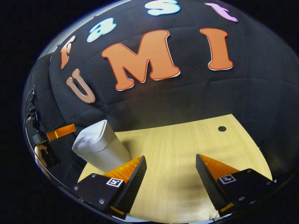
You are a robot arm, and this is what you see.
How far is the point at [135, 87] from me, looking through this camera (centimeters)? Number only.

55.7

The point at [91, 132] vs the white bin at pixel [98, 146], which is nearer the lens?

white bin at pixel [98, 146]

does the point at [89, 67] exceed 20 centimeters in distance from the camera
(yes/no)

yes

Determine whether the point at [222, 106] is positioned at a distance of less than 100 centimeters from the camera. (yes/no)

yes

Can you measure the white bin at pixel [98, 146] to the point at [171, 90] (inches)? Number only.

19.1

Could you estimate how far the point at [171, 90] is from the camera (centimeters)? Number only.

54.5

